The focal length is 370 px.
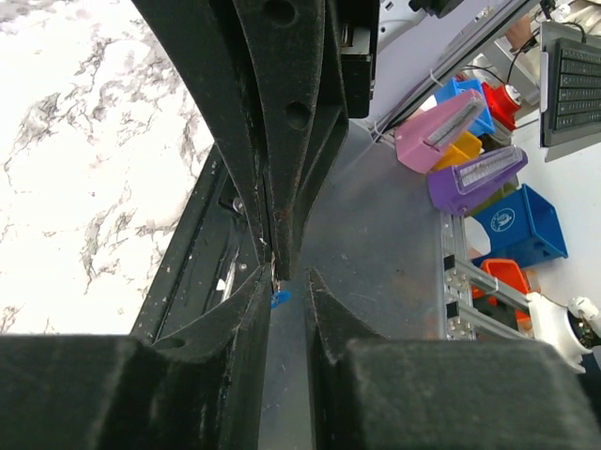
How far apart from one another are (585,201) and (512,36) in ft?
6.401

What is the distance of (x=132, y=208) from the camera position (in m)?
0.474

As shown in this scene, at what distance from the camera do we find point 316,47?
9.6 centimetres

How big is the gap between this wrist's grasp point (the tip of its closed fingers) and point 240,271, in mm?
382

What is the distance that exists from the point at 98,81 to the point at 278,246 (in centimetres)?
51.8

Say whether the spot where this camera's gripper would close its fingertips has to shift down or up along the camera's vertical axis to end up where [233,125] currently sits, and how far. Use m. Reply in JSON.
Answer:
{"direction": "up", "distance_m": 0.054}

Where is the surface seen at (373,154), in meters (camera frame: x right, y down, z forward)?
(0.157, -0.169, 0.823)

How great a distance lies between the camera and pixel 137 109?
539 mm

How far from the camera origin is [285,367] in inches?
19.54

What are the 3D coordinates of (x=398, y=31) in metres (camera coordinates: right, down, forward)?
(0.106, -0.219, 0.402)

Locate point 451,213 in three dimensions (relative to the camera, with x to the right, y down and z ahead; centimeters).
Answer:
(35.7, -3.9, 88.4)

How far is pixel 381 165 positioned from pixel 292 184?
72.3cm

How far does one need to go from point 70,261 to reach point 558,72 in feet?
2.206

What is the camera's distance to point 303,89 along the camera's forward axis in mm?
108

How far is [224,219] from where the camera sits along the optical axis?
0.543 m

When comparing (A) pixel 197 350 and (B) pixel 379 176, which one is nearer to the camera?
(A) pixel 197 350

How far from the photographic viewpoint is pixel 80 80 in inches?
20.03

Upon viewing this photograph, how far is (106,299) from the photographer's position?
0.413 metres

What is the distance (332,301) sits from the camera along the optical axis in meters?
0.108

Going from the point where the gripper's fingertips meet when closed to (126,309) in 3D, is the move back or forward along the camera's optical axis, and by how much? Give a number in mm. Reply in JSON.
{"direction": "forward", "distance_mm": 271}

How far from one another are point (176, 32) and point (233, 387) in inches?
3.49

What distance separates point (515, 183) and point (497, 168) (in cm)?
202.8

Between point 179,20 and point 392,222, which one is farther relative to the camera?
point 392,222

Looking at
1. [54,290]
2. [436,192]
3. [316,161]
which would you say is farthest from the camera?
[436,192]

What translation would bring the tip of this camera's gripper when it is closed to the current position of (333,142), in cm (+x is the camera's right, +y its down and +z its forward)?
(2.1, -5.9, 2.0)

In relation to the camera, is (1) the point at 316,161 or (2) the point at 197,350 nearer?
(2) the point at 197,350

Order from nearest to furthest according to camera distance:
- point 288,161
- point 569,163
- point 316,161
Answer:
point 288,161
point 316,161
point 569,163
